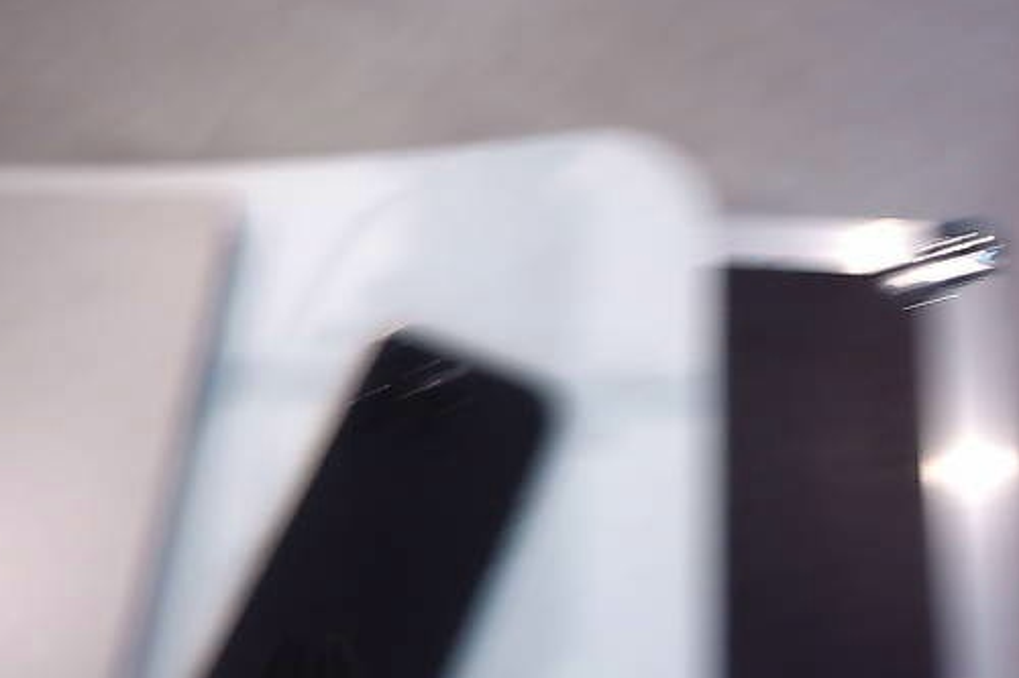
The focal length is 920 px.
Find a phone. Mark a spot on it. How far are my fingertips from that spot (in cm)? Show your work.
Where the fingertips would meet: at (316, 677), depth ≈ 9.6 cm
Phone: at (384, 552), depth ≈ 32.8 cm
Ahead = object depth - fingertip depth = 32.8 - 9.6 = 23.2 cm
Right of the fingertips ≈ 0.2 cm
Down from the fingertips ≈ 4.6 cm
Straight-line distance = √(ahead² + right² + down²) = √(23.2² + 0.2² + 4.6²) = 23.7 cm
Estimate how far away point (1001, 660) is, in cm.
30.0
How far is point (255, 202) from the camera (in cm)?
40.5
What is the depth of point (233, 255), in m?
0.395
